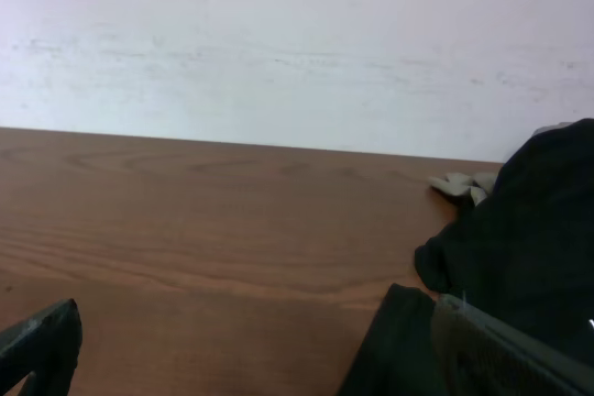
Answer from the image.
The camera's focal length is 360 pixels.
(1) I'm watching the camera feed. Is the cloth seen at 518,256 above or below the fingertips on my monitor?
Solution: above
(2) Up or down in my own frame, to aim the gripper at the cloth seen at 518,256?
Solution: down
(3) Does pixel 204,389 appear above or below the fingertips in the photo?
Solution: below
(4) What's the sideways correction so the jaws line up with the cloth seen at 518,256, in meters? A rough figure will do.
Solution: 0.21 to the right
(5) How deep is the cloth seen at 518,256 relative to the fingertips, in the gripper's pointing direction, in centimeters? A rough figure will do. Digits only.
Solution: 16
